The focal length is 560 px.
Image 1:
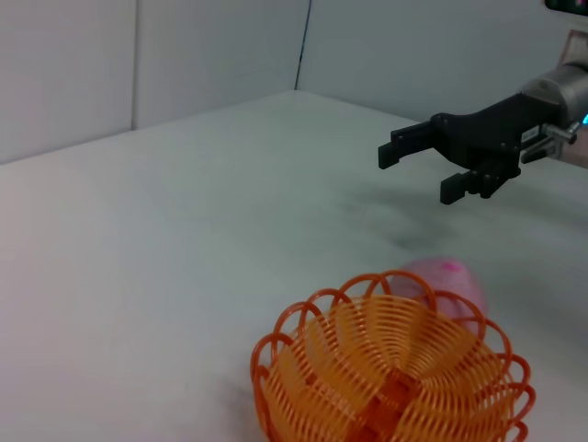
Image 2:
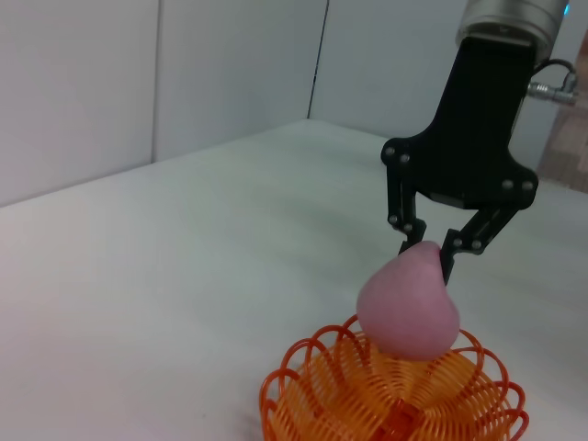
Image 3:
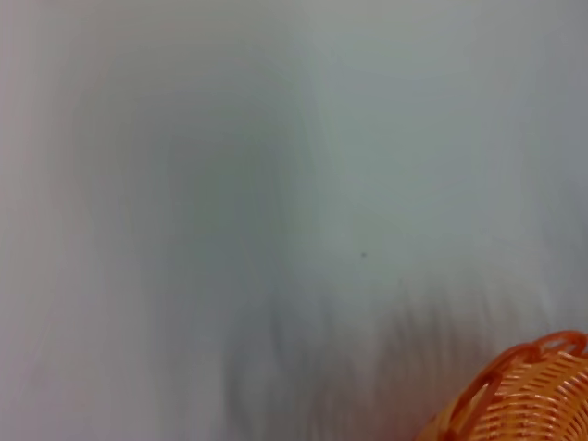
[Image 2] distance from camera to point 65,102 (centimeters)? 52.4 cm
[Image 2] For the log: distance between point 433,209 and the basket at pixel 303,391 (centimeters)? 40.6 cm
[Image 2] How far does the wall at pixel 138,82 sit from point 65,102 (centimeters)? 9.1 cm
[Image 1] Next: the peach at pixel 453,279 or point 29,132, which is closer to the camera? The peach at pixel 453,279
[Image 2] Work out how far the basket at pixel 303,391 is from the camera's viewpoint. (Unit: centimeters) 28.8 cm
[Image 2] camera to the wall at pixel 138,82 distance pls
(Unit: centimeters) 59.2 cm
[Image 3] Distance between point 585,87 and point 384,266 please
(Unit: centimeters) 31.1 cm
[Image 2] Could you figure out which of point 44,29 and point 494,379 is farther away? Point 44,29
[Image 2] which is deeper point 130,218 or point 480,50 Point 130,218
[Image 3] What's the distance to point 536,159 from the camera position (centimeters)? 34.6 cm
